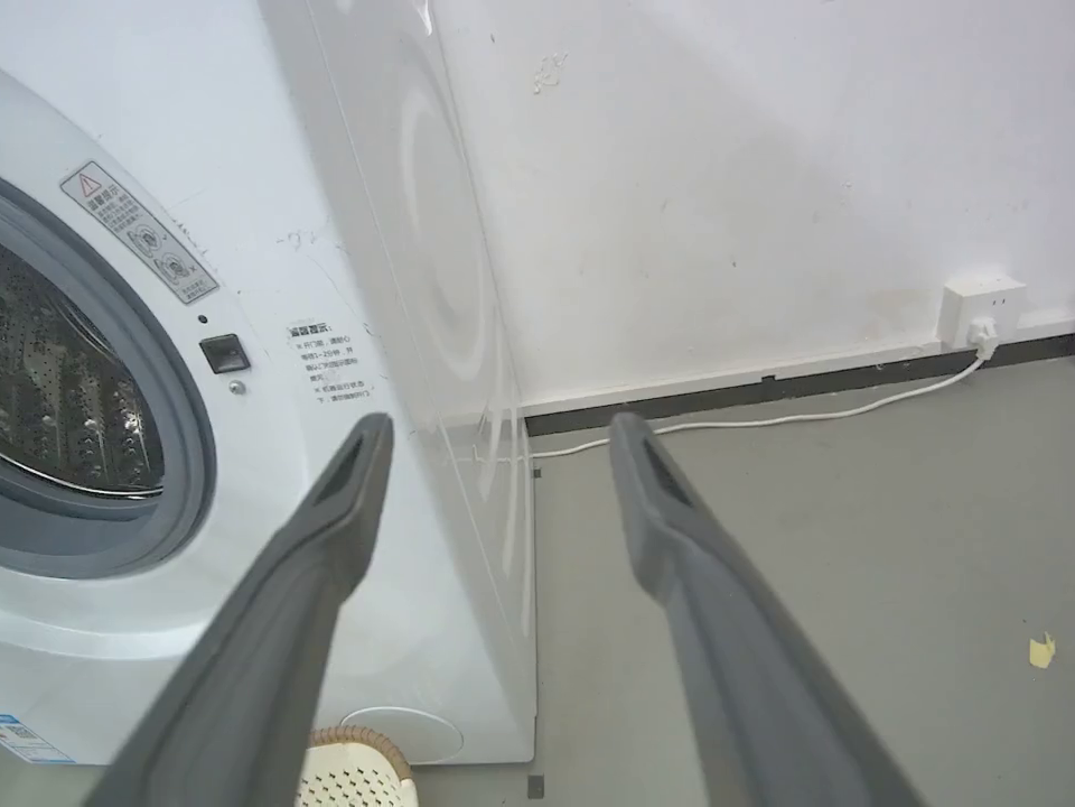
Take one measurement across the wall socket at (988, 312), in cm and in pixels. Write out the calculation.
Actual span ≈ 10.8 cm
Edges: (941, 312), (1020, 312)
Span in the image = 1020 - 941 = 79 px
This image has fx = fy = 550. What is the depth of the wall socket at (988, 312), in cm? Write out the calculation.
Distance from the camera = focal length * actual span / span in the image = 550 * 10.8 / 79 = 75.2 cm
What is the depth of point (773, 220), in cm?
74.6
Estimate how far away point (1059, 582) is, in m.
0.551
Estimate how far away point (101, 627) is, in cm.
47.0
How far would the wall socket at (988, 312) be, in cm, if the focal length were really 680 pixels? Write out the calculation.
Distance from the camera = focal length * actual span / span in the image = 680 * 10.8 / 79 = 93.0 cm
